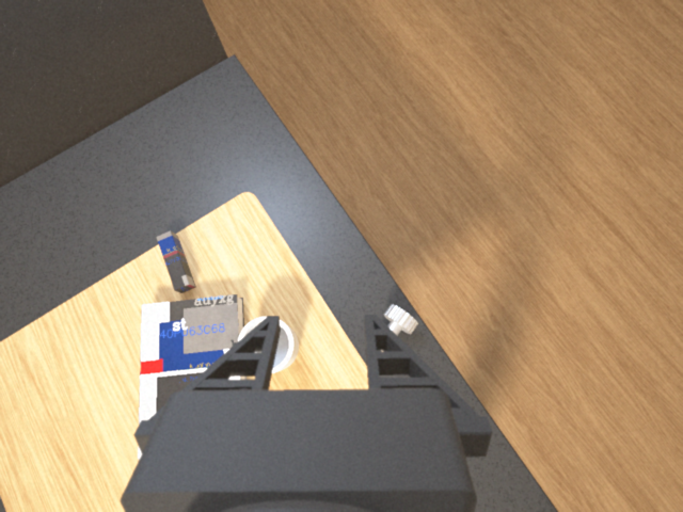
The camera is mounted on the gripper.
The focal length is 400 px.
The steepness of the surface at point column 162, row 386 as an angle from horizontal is 0°.
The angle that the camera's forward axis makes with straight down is 15°.
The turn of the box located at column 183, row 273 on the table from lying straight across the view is 66°.
